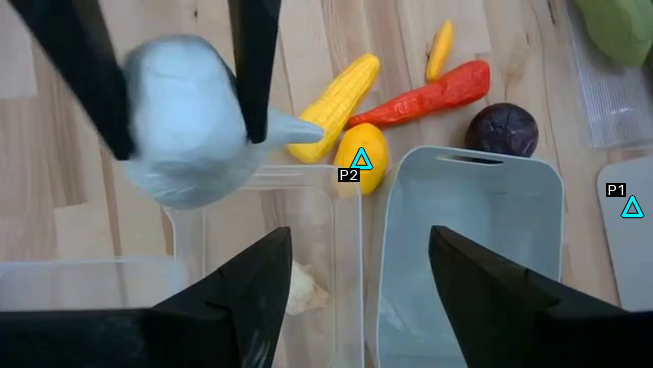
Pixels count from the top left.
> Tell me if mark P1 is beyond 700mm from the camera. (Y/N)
N
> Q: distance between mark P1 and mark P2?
308mm
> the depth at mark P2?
280mm
